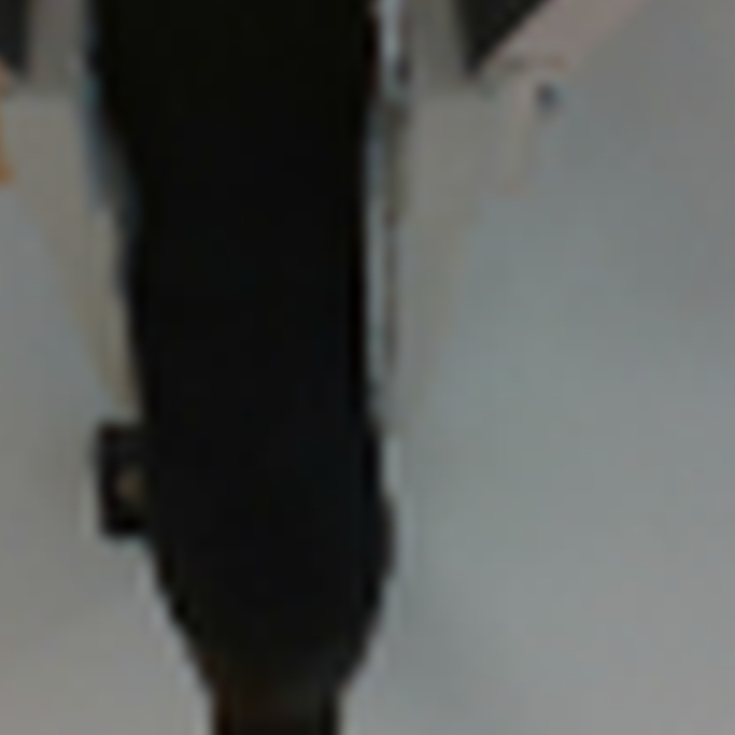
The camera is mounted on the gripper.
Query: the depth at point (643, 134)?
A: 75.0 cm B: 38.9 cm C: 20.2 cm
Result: B
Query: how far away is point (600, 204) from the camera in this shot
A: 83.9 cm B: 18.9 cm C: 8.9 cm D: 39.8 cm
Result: D
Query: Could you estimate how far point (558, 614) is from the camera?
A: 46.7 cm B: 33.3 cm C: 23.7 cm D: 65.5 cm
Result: A
